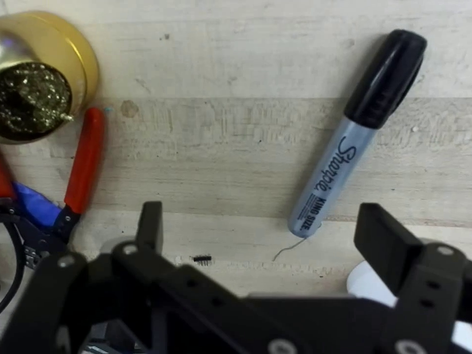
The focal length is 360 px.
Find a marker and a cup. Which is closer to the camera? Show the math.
Marker: at (333, 172), depth: about 22.3 cm
Cup: at (370, 285), depth: about 26.0 cm
Compare the depths: 22.3 < 26.0
Answer: marker
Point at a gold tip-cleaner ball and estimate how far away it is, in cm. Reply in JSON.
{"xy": [18, 74], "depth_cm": 17.9}
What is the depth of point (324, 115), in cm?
22.4
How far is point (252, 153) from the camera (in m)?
0.244
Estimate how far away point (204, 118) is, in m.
0.236
